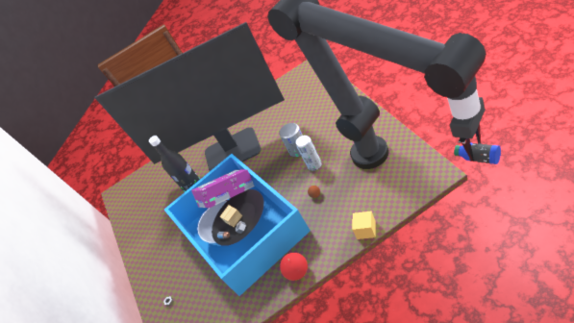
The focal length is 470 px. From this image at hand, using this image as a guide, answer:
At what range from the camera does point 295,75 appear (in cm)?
207.3

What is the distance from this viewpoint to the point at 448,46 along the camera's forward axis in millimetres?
1035

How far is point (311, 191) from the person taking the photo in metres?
1.557

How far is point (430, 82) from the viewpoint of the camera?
3.505 feet

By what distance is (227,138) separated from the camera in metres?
1.855

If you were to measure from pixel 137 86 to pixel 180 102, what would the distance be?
0.491ft

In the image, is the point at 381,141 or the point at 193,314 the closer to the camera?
the point at 193,314

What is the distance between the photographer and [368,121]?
1.457 metres

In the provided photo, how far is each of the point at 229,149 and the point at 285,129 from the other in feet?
0.989

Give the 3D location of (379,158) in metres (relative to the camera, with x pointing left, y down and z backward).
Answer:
(-0.308, -0.012, -1.550)

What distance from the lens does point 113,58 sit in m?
2.647

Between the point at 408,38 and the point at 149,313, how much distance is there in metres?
1.142

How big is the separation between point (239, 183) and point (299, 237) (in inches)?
10.82

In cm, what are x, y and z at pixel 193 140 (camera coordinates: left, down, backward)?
(34.6, -7.6, -180.6)

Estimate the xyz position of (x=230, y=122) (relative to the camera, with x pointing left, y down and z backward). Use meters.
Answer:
(0.209, -0.145, -1.797)

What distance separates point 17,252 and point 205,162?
77.3cm

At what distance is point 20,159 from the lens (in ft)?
5.580

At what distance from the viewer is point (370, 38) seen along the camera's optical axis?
1.135 meters

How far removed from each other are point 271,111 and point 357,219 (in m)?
0.745
